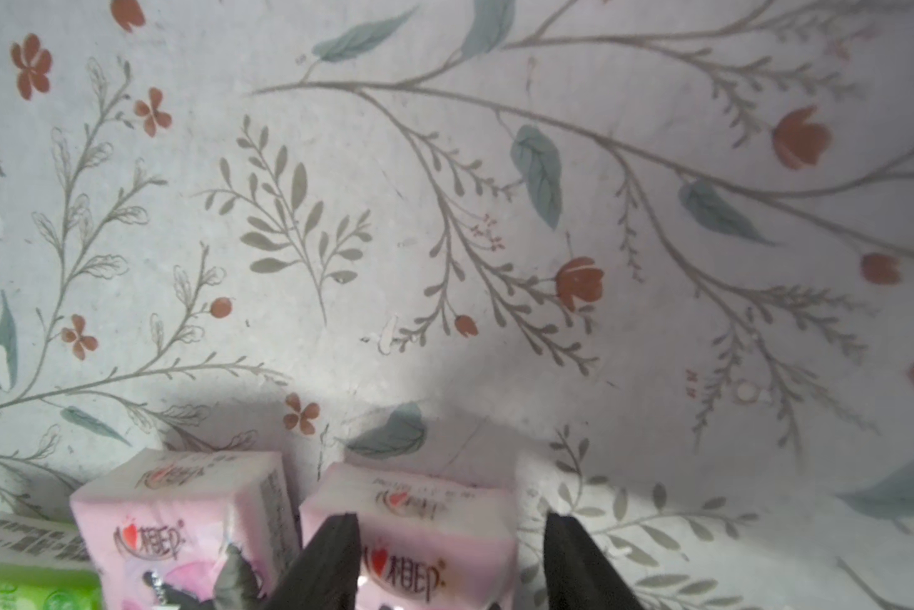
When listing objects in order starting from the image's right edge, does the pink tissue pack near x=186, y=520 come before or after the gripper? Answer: after
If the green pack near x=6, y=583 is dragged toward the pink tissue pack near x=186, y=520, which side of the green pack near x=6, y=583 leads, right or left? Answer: right
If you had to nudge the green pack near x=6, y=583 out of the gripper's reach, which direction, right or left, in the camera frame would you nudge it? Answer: left
